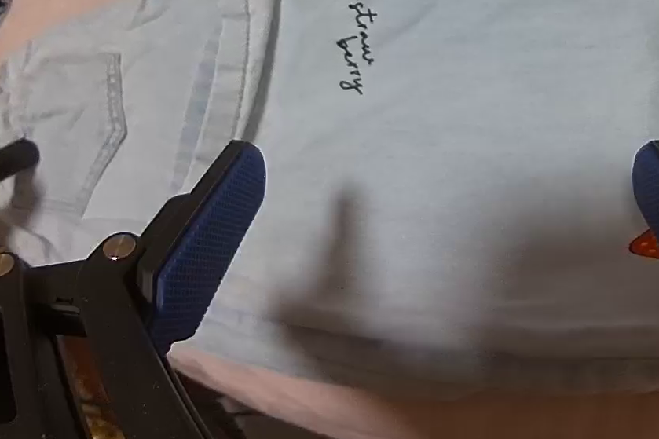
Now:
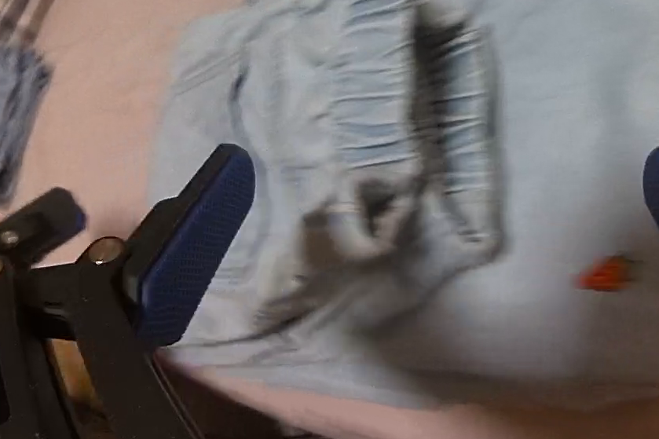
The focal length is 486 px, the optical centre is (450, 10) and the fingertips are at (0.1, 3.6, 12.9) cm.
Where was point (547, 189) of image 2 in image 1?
[588, 147]
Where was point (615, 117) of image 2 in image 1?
out of view
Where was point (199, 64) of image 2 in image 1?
out of view
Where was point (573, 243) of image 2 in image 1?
[610, 210]
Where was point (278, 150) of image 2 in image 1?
[266, 89]
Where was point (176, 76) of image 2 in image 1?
[149, 5]
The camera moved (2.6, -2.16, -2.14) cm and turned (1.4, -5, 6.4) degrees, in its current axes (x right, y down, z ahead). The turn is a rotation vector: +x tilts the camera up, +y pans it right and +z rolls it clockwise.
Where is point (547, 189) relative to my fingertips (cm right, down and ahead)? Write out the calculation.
In image 1: (588, 147)
Lens distortion: small
Without the rotation = (588, 147) rotated by (-1.4, 5, -6.4) degrees = (652, 145)
Shift in x = 652 - 547 = 105 px
Pixels from centre = 652 - 450 = 202 px
Depth = (focal length × move right - pixels from centre × move ahead) / shift = (486 × 2.6 - 202 × (-2.14)) / 105 = (1263.6 - (-432.28)) / 105 = 1695.88 / 105 = 16.2 cm
Right of the camera ≈ 3.4 cm
Down from the camera ≈ 6.3 cm
From the fingertips = (right, down, depth) - fingertips = (3.4, 6.3, 16.2) - (0.1, 3.6, 12.9) = (3.3, 2.7, 3.3) cm
Between the fingers? no
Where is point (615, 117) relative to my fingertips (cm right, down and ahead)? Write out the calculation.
In image 1: out of view, so can't triangulate
Estimated depth ≈ 15.6 cm
Right of the camera ≈ 5.6 cm
Down from the camera ≈ 3.6 cm
From the fingertips = (right, down, depth) - fingertips = (5.6, 3.6, 15.6) - (0.1, 3.6, 12.9) = (5.5, 0.0, 2.7) cm
Between the fingers? no
